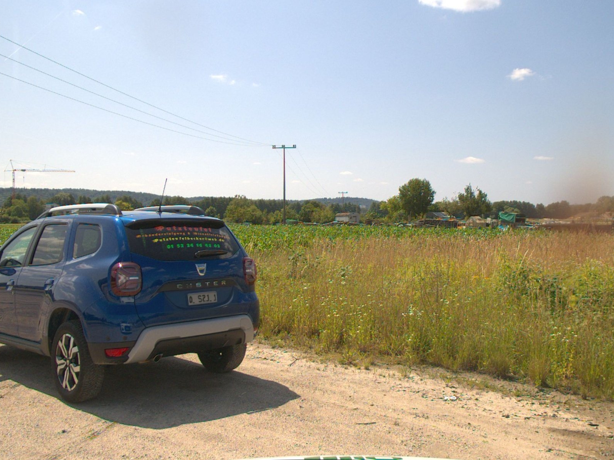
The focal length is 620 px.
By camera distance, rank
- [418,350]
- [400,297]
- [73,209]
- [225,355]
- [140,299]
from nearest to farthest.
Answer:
[140,299], [73,209], [225,355], [418,350], [400,297]

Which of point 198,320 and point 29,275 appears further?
point 29,275

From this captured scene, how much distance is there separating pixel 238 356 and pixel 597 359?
11.4 ft

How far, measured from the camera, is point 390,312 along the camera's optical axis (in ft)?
25.3

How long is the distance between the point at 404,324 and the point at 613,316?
7.75 ft

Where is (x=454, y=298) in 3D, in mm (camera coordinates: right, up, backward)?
(1899, -840, -7967)

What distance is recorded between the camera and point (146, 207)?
6.90 meters

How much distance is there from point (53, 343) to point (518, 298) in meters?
5.04

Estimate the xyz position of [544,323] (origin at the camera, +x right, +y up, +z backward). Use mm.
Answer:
(2688, -1006, -6961)

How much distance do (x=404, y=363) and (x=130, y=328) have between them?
10.4 ft

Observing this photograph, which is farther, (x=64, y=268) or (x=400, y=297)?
(x=400, y=297)

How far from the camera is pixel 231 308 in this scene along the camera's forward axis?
5.70 meters

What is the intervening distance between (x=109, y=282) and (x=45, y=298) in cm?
116

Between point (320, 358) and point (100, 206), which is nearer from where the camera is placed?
point (100, 206)

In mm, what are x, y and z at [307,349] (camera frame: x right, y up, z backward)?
(14, -1417, -7695)

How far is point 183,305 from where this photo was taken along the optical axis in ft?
17.9

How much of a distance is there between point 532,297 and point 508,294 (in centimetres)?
31

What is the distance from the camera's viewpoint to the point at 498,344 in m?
6.52

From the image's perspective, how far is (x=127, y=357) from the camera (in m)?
5.14

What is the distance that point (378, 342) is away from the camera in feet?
25.1

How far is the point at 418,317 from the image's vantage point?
7.48 m

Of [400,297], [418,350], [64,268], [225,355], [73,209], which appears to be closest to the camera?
[64,268]

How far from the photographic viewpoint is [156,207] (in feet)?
22.4
